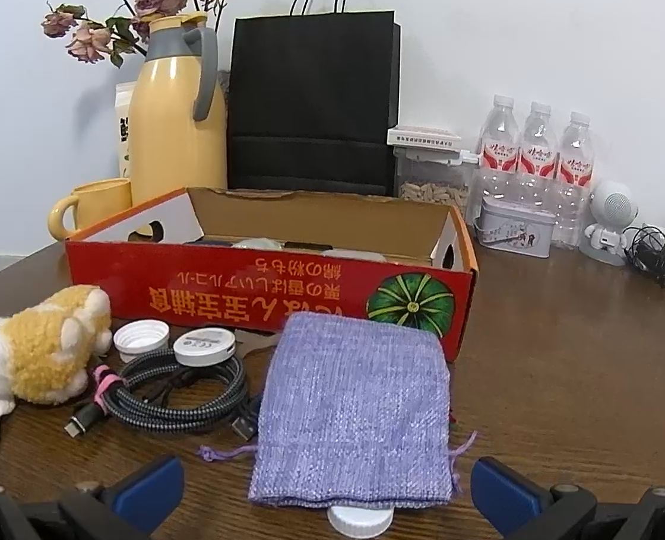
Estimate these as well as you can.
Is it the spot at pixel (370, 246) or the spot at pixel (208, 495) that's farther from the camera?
The spot at pixel (370, 246).
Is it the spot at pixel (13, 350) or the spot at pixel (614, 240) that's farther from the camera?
The spot at pixel (614, 240).
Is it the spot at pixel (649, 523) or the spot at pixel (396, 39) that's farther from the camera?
The spot at pixel (396, 39).
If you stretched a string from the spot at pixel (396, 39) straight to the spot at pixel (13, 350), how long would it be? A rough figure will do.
23 inches.
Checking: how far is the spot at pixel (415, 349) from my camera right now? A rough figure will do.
9 inches.
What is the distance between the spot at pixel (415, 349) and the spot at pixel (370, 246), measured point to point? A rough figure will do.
11 inches.
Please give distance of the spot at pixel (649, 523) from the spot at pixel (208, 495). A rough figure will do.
7 inches.
